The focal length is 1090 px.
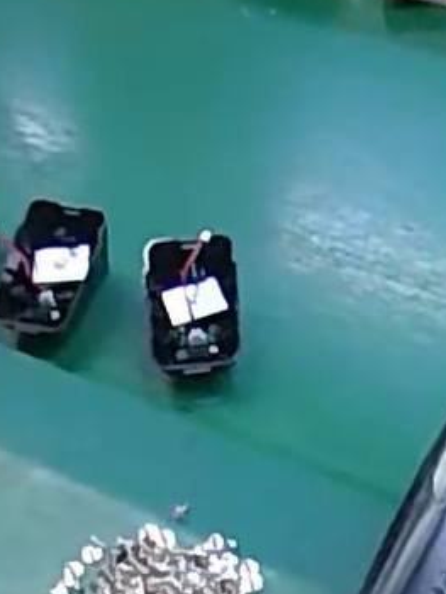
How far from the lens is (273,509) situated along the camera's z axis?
1.540 ft

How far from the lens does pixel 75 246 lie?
55.9cm

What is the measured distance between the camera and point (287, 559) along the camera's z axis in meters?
0.457

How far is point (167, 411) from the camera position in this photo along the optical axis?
520mm

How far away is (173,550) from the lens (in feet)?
1.476

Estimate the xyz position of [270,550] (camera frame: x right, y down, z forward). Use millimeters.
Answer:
(20, 108, 459)

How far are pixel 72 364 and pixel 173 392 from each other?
2.10 inches

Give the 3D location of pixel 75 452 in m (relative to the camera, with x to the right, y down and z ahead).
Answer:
(-0.067, 0.071, 0.506)

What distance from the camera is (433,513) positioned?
389mm

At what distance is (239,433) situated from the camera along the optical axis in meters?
0.504

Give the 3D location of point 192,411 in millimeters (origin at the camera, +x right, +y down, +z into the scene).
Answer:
(-14, 55, 526)

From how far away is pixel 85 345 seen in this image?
0.545m

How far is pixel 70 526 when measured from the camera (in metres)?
0.487
